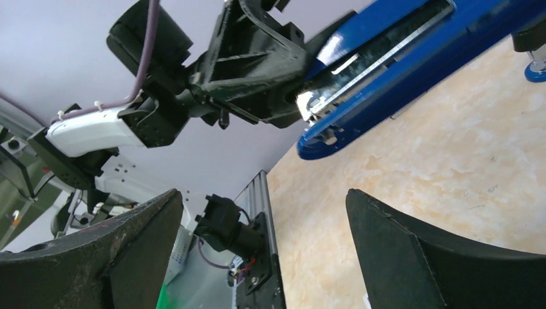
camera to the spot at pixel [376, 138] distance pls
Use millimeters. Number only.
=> 492
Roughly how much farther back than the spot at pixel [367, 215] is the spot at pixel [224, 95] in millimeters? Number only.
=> 89
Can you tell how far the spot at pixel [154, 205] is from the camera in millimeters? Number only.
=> 114
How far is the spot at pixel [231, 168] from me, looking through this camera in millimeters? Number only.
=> 857
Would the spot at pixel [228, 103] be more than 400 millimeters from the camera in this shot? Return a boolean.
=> false
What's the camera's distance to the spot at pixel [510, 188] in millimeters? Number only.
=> 270
